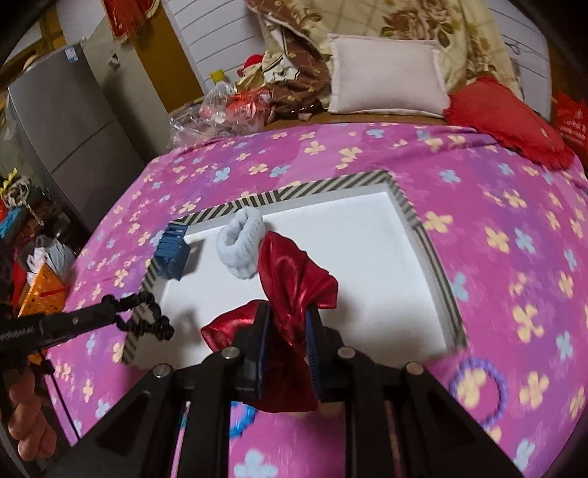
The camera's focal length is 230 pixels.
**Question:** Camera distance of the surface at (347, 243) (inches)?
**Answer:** Around 9.5 inches

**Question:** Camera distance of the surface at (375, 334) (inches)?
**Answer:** Around 6.8 inches

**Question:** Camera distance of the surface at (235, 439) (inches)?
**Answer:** Around 5.6 inches

